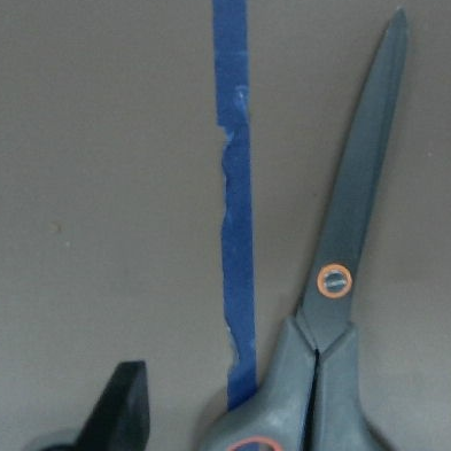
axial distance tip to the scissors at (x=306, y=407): 0.3 inches
